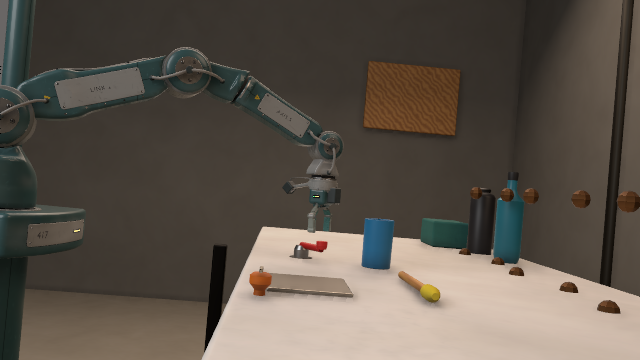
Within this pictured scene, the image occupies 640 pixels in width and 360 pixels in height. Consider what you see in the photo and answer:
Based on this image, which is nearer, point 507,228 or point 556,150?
point 507,228

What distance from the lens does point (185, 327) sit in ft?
12.26

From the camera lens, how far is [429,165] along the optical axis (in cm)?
464.0

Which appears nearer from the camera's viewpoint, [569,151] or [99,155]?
[569,151]

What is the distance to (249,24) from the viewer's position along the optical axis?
14.966 ft

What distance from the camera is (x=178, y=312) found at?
4.12 meters

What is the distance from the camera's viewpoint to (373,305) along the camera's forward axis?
3.098ft

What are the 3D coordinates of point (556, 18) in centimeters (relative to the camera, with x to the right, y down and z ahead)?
(158.5, -108.2, 411.7)

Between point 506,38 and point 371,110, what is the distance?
1.18 m

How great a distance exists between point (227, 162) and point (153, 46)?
1.01m

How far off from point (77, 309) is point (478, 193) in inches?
118.35

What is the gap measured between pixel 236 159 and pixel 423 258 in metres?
3.02

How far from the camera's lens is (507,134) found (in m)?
4.68

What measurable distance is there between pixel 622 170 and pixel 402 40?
2014mm

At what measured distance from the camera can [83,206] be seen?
4.48 meters

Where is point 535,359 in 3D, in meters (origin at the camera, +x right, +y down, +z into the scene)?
(0.246, 0.205, 0.702)

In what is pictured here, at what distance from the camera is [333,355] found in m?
0.65

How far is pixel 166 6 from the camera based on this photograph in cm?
452.5

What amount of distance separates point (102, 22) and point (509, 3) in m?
3.05

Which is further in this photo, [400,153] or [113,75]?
[400,153]

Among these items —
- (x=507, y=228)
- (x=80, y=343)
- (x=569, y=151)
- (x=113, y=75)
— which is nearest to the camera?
(x=113, y=75)

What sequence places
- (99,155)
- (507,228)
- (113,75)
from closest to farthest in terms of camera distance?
1. (113,75)
2. (507,228)
3. (99,155)

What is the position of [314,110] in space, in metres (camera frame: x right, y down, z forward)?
(-0.041, -0.519, 4.588)
